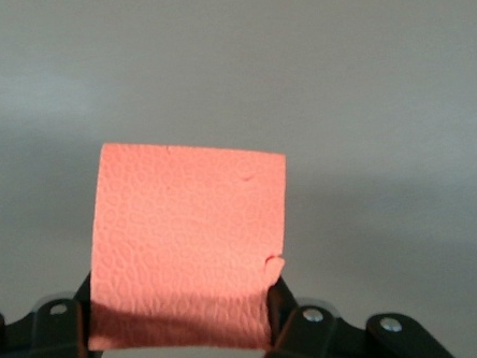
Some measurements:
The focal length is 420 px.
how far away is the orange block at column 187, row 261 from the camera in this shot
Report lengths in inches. 4.8 in
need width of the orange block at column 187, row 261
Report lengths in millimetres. 56 mm
